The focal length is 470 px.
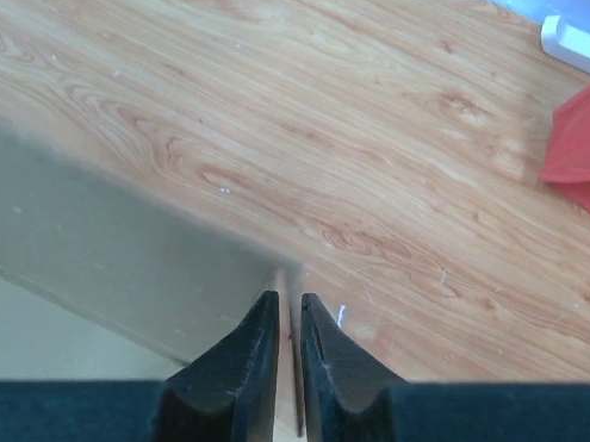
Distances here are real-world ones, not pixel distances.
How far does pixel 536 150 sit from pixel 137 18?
0.433m

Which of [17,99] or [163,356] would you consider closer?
[163,356]

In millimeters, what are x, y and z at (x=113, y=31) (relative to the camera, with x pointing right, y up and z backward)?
(-186, 194, -480)

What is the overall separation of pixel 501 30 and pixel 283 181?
1.019 feet

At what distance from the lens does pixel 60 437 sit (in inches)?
1.21

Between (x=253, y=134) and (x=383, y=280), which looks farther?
(x=253, y=134)

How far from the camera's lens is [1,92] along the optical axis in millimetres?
445

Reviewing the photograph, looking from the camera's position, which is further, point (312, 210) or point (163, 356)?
point (312, 210)

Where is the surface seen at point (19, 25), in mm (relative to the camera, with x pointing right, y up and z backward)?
(-279, 198, -473)

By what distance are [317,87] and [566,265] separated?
0.295 meters

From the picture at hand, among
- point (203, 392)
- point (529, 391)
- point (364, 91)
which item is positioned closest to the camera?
point (529, 391)

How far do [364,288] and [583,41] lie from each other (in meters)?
0.363

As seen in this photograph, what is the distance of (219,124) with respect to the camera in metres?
0.453

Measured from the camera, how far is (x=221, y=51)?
1.582ft

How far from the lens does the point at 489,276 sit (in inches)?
16.58

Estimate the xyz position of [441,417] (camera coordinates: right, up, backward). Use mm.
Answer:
(10, -14, -32)

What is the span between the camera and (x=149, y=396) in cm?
3.3

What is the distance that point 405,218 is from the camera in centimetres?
43.4

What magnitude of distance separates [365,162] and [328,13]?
0.181m

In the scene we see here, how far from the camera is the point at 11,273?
370 millimetres

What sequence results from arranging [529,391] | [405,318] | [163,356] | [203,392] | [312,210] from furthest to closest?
[312,210], [405,318], [163,356], [203,392], [529,391]

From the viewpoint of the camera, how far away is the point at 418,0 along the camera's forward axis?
0.527m

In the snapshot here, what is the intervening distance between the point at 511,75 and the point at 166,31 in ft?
1.210
